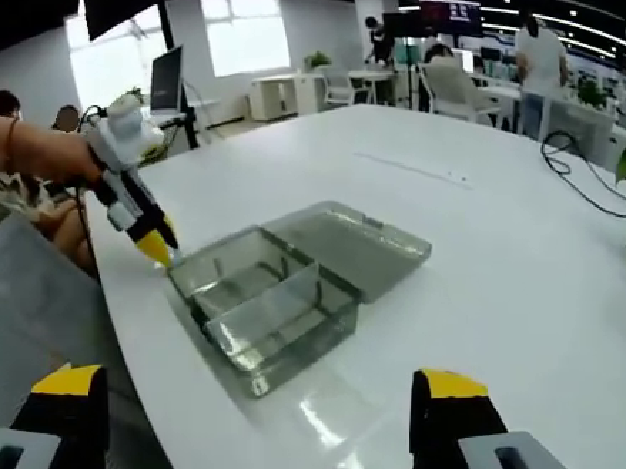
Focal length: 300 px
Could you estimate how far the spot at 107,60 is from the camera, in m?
Roughly 3.289 metres.

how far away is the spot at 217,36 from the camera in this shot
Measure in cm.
Roughly 417.9 centimetres.

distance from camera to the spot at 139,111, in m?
Roughly 0.264 metres.

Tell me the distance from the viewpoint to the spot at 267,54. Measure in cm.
Roughly 482.3 centimetres.

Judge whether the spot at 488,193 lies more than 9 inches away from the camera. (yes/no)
Yes.

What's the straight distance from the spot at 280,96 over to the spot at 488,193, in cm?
Roughly 483.7 centimetres.

